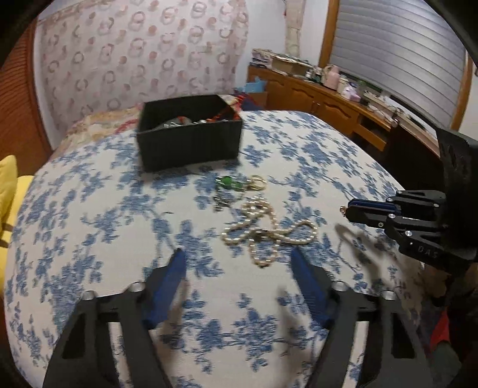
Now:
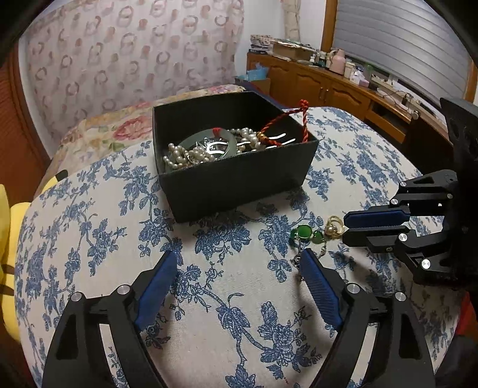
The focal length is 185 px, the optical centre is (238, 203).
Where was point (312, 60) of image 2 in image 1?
[308, 76]
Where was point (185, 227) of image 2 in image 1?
[149, 175]
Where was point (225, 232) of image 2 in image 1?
[173, 178]
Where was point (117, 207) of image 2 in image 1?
[109, 165]
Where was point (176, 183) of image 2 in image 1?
[144, 140]
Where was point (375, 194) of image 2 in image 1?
[310, 169]
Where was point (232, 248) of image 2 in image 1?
[175, 187]
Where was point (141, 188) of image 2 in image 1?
[128, 155]
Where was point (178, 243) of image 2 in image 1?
[142, 183]
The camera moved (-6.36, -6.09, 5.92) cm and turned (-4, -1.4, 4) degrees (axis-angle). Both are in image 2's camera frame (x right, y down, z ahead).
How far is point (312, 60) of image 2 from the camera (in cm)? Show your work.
Match in image 1: (308, 76)
Lens distortion: too large to triangulate
Depth by eye ≈ 123.5 cm
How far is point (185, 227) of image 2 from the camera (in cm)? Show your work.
Match in image 1: (149, 175)
Lens distortion: too large to triangulate
Depth by eye ≈ 14.6 cm
